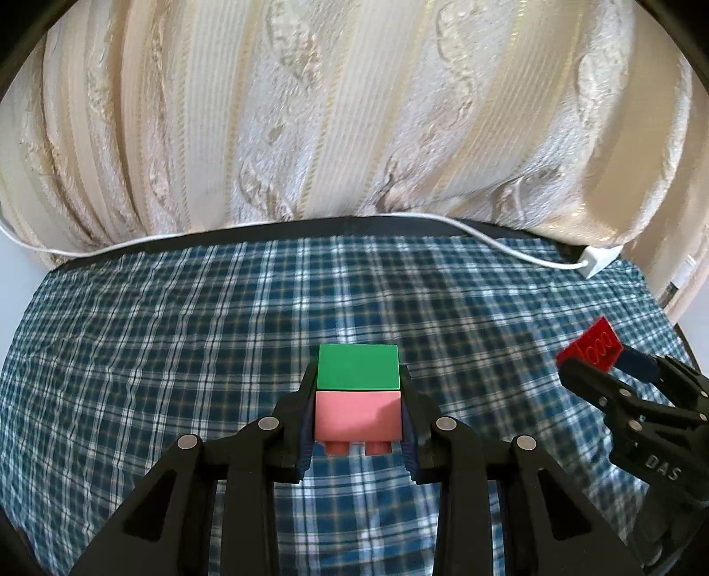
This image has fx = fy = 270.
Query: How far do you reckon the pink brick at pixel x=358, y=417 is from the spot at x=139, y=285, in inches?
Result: approx. 11.9 inches
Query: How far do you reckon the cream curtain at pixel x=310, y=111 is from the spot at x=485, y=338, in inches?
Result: approx. 11.1 inches
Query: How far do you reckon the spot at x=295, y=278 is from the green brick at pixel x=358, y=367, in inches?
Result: approx. 7.1 inches
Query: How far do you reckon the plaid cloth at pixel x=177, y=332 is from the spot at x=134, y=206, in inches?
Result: approx. 8.9 inches
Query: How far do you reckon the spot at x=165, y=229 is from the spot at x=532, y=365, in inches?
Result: approx. 18.6 inches
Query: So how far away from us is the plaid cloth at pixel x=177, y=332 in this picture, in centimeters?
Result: approx. 21.0 centimeters
